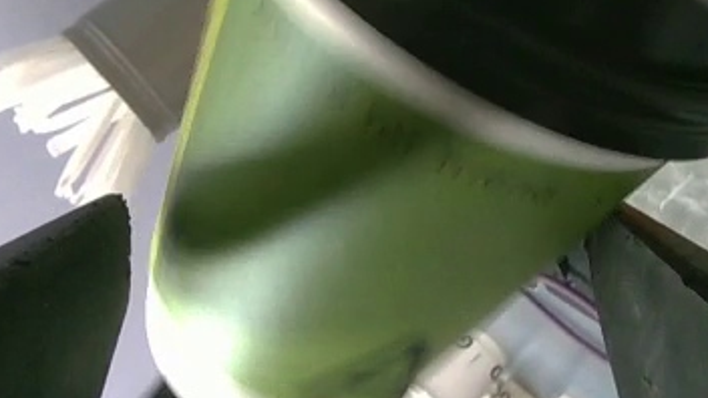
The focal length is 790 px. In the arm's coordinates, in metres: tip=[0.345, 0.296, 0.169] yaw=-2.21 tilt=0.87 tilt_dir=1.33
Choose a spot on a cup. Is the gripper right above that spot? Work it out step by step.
Cup: at (377, 212)
Where the gripper would land: (362, 204)
Gap right in the image ≈ 0.012 m
Gap up in the image ≈ 0.041 m
Image right, in the arm's axes = (cos(yaw), sin(yaw)) = (cos(-2.21), sin(-2.21)) = (-0.597, -0.803)
Image up, in the arm's axes = (-sin(yaw), cos(yaw)) = (0.803, -0.597)
Move = gap right × image right + gap up × image up = 0.012 × (-0.597, -0.803) + 0.041 × (0.803, -0.597) = (0.026, -0.034) m
Goal = tip + move = (0.345, 0.296) + (0.026, -0.034) = (0.371, 0.262) m
Distance to move = √(0.026² + (-0.034)²) = 0.043 m
Lined up (within 0.02 m)? 0.043 ≥ 0.02, so no
